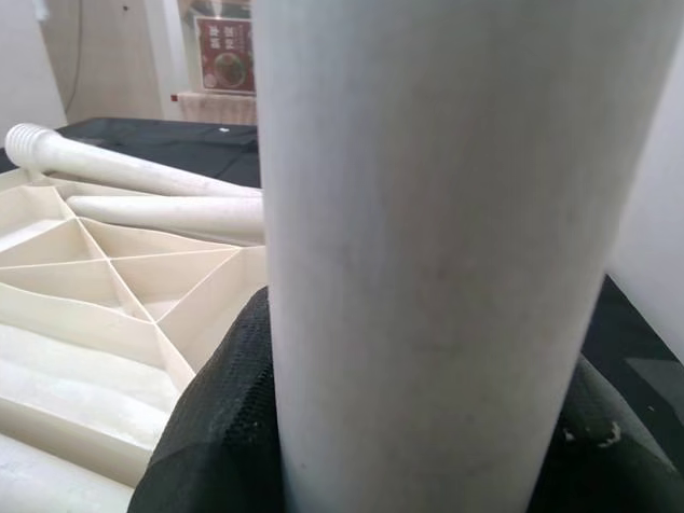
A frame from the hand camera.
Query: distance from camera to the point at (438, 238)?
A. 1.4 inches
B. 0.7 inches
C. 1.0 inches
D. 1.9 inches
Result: D. 1.9 inches
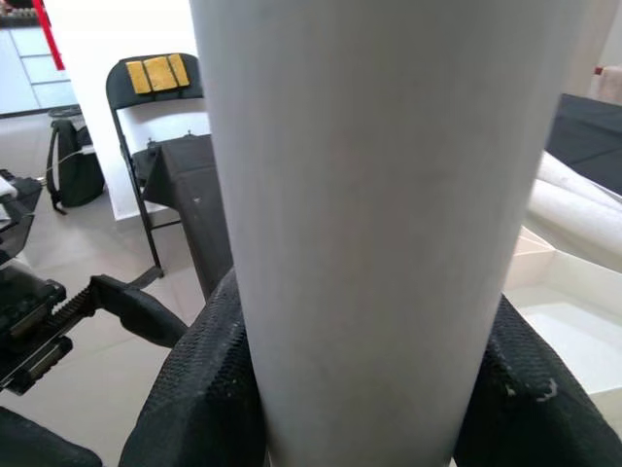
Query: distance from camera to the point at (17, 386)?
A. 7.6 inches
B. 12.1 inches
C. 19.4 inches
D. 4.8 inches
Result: A. 7.6 inches
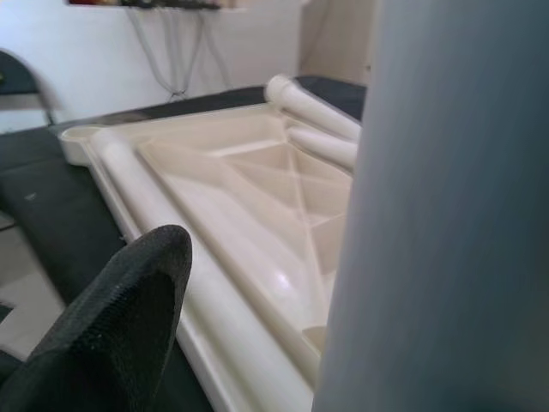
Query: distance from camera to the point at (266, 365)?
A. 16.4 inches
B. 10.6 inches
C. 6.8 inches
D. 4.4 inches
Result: C. 6.8 inches
